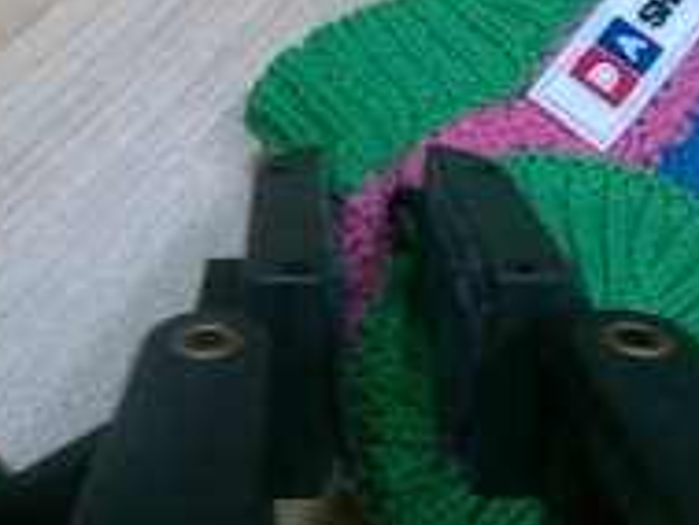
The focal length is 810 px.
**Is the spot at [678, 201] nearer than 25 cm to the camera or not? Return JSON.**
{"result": true}

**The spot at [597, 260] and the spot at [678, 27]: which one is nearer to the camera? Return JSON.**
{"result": "spot at [597, 260]"}

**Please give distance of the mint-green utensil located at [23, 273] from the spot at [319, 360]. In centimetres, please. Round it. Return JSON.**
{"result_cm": null}

